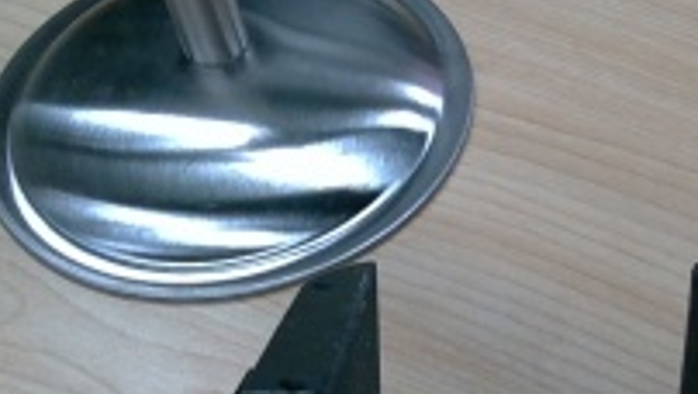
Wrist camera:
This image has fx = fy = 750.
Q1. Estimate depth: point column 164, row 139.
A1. ~22.6 cm

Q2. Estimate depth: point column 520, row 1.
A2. ~26.0 cm

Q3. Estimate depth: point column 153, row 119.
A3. ~23.0 cm

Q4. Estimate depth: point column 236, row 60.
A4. ~23.1 cm

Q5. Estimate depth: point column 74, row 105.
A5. ~23.9 cm

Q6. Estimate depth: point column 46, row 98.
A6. ~24.4 cm

